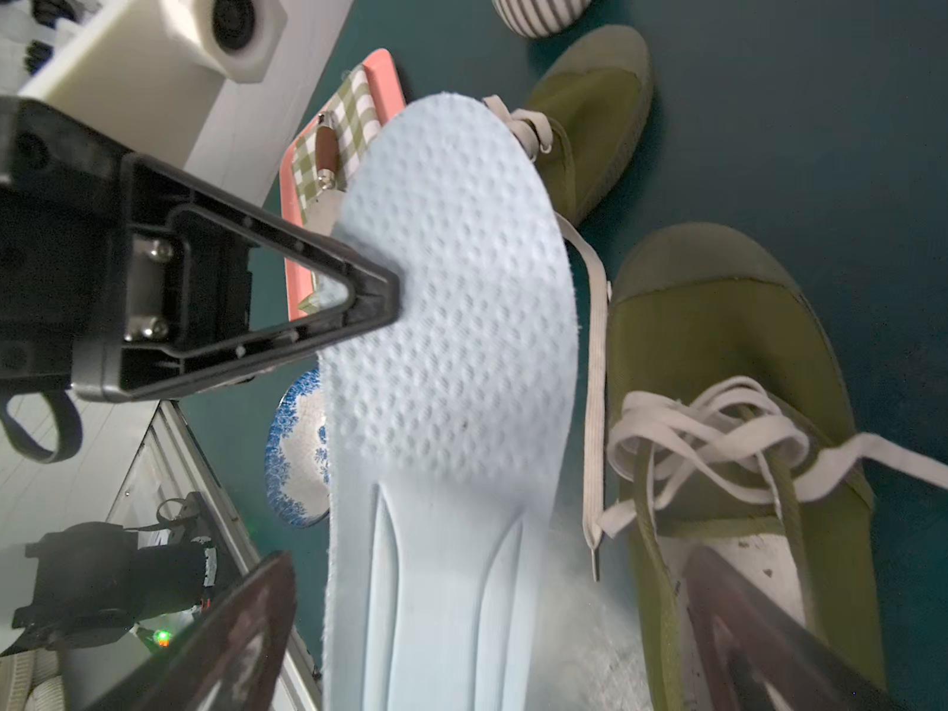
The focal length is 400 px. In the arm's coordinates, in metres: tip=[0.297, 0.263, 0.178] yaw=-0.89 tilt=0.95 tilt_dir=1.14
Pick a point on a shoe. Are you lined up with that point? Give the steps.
Shoe: pixel (576, 129)
Spot straight below the gripper: (552, 566)
Offset right in the image ≈ 0.003 m
Offset up in the image ≈ 0.232 m
Image right, in the arm's axes = (cos(yaw), sin(yaw)) = (cos(-0.89), sin(-0.89)) = (0.629, -0.777)
Image up, in the arm's axes = (-sin(yaw), cos(yaw)) = (0.777, 0.629)
Move = offset right * image right + offset up * image up = 0.003 * (0.629, -0.777) + 0.232 * (0.777, 0.629) = (0.182, 0.144) m
Target = tip + move = (0.297, 0.263) + (0.182, 0.144) = (0.479, 0.407) m
Distance to move = sqrt(0.182^2 + 0.144^2) = 0.232 m
Lined up (within 0.02 m)? 0.232 >= 0.02, so no
